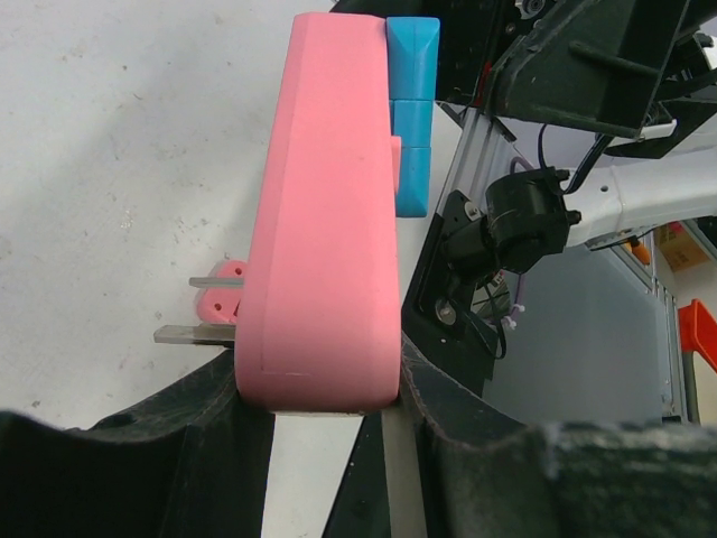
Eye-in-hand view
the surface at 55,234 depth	329 mm
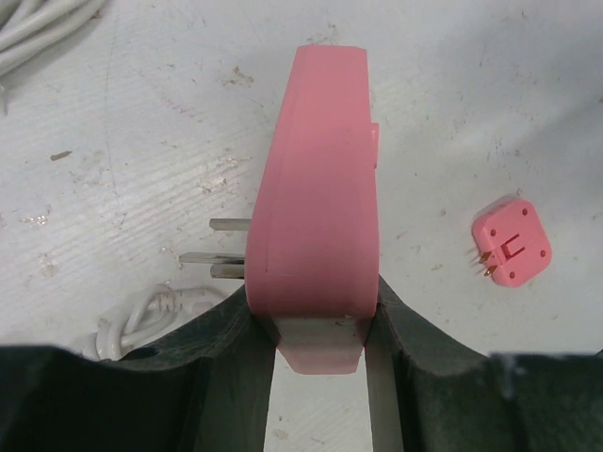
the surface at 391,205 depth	315 mm
